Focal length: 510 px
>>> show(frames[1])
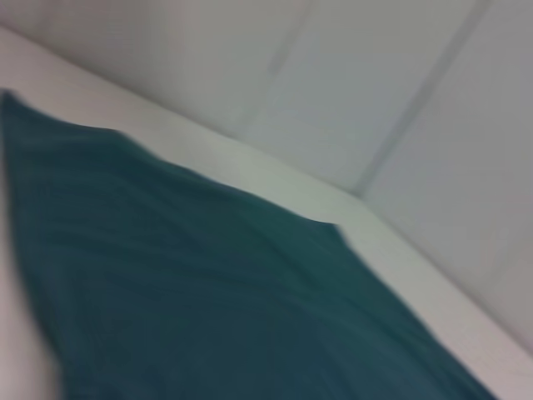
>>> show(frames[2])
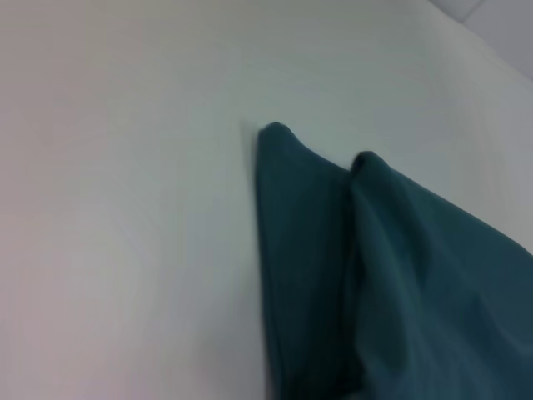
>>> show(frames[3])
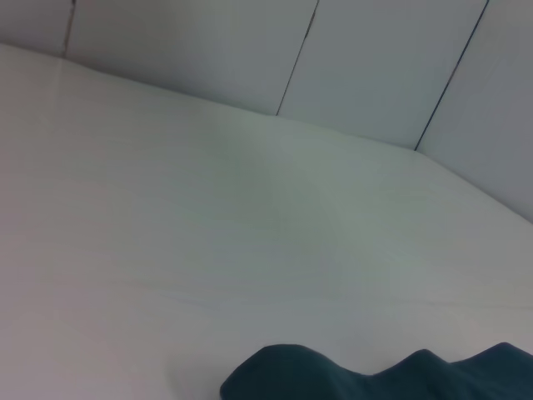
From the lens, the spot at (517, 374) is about 41.0 centimeters away.
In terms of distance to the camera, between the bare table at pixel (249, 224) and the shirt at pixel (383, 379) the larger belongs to the bare table.
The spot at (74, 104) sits 64.5 centimeters from the camera.
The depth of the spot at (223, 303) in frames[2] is 22.5 centimeters.
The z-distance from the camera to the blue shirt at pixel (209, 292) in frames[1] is 42.9 centimeters.
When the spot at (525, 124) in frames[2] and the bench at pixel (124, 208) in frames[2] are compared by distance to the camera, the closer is the bench at pixel (124, 208) in frames[2].
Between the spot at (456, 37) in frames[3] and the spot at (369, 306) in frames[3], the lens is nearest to the spot at (369, 306) in frames[3].
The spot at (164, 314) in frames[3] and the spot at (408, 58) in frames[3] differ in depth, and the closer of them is the spot at (164, 314) in frames[3].
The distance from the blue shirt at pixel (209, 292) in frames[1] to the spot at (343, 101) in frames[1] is 78.8 centimeters.
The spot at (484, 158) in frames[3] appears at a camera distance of 104.5 centimeters.
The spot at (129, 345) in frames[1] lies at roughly 31.3 centimeters from the camera.
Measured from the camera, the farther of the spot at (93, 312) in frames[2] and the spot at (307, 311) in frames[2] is the spot at (307, 311) in frames[2].
